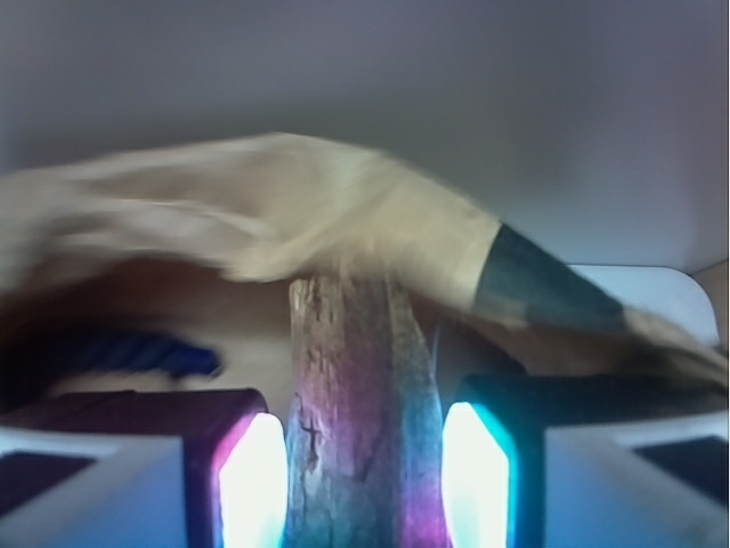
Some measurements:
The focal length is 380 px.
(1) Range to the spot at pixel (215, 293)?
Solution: About 158 millimeters.
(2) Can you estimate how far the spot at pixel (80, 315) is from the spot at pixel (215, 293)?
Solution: I get 53 millimeters.
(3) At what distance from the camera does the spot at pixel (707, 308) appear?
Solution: The camera is 162 millimeters from the spot at pixel (707, 308).
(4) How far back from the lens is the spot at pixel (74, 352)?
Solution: The camera is 143 millimeters from the spot at pixel (74, 352).
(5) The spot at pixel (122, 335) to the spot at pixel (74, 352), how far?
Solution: Best guess: 21 millimeters.
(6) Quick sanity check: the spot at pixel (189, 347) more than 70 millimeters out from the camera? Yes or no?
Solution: yes
